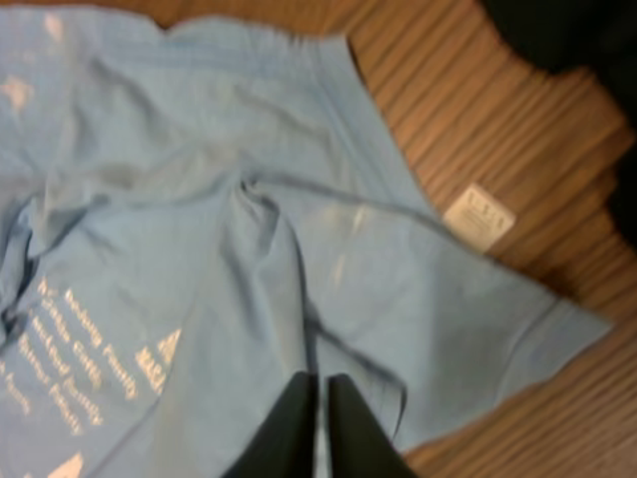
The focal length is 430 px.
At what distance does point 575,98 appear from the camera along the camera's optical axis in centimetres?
18.4

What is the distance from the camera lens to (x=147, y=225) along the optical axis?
26.2 centimetres

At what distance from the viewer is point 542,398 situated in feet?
0.641

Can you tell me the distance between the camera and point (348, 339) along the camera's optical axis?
8.87 inches

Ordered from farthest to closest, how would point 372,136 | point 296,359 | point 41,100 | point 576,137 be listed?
point 41,100, point 296,359, point 372,136, point 576,137

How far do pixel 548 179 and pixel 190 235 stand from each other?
19.0 cm

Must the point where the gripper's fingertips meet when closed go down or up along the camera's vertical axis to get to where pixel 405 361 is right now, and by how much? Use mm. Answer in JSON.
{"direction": "down", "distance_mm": 27}

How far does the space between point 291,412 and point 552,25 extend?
0.627 ft

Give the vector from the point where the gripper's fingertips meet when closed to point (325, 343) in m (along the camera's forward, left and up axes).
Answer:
(0.135, -0.004, -0.021)

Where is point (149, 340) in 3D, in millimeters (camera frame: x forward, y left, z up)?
(270, 106, -64)

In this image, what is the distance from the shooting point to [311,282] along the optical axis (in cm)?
23.0

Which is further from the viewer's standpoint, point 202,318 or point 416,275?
point 202,318

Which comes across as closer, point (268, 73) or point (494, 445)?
point (494, 445)

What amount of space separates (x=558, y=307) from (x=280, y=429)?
16.8cm

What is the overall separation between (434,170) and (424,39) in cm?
6.3

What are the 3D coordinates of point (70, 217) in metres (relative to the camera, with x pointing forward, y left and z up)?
(0.272, 0.157, 0.014)

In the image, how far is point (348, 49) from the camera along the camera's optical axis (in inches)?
8.38

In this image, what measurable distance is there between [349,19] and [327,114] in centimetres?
4.9

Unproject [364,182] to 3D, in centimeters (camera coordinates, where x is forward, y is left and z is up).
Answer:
(21.7, -2.3, 2.8)

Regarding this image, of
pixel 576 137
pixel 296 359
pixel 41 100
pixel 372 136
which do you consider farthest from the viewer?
pixel 41 100

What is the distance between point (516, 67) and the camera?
0.626 ft

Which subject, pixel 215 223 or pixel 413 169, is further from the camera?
pixel 215 223

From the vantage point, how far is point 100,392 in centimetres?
28.6

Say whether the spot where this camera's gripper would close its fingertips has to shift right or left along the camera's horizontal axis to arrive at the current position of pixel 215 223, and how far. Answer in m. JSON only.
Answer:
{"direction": "left", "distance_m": 0.059}

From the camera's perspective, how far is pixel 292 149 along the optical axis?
22.7 centimetres

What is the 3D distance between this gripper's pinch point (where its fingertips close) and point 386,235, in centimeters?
12.9

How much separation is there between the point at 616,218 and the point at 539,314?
0.052 m
